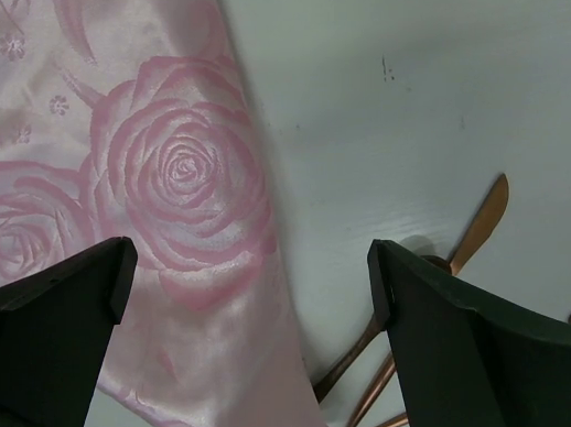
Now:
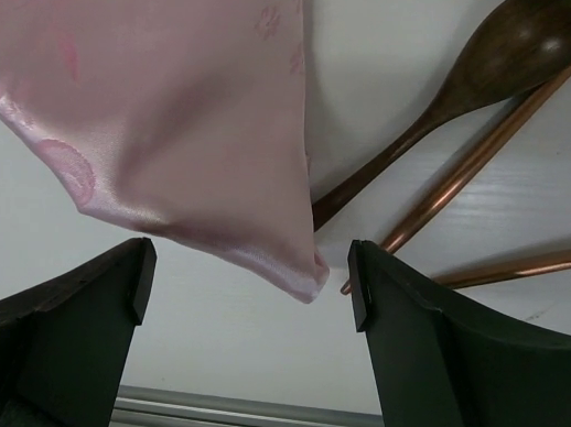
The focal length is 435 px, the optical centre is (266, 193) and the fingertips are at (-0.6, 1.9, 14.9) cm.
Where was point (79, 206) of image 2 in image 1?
out of view
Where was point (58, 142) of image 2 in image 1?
[175, 420]
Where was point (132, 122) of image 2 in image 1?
[216, 402]
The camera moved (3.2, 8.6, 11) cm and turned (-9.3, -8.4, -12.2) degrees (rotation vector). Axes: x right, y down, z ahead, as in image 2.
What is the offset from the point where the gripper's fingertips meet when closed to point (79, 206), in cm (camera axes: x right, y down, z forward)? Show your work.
Match in image 1: out of view, so can't triangulate
Depth ~ 13.8 cm
Right of the camera = (x - centre x) * depth / focal length = (79 - 266) * 13.8 / 435 = -5.9 cm
Down from the camera = (y - centre y) * depth / focal length = (206 - 193) * 13.8 / 435 = 0.4 cm
From the fingertips = (right, down, depth) - fingertips = (-5.9, 0.4, 13.8) - (-0.6, 1.9, 14.9) = (-5.3, -1.5, -1.1) cm
Between the fingers? no
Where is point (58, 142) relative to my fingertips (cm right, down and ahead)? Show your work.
Match in image 1: (175, 420)
Lens distortion: small
With the camera's turn undone = (175, 420) rotated by (9.3, 8.4, 12.2) degrees = (209, 317)
Parallax in y = 317 - 142 = 175 px
Pixels from centre = 317 - 193 = 124 px
Depth = (focal length * move down - pixels from centre * move ahead) / parallax = (435 * 8.6 - 124 * 11) / 175 = (3741 - 1364) / 175 = 2377 / 175 = 13.6 cm
Right of the camera = (x - centre x) * depth / focal length = (58 - 266) * 13.6 / 435 = -6.5 cm
Down from the camera = (y - centre y) * depth / focal length = (142 - 193) * 13.6 / 435 = -1.6 cm
From the fingertips = (right, down, depth) - fingertips = (-6.5, -1.6, 13.6) - (-0.6, 1.9, 14.9) = (-5.9, -3.5, -1.3) cm
Between the fingers? no
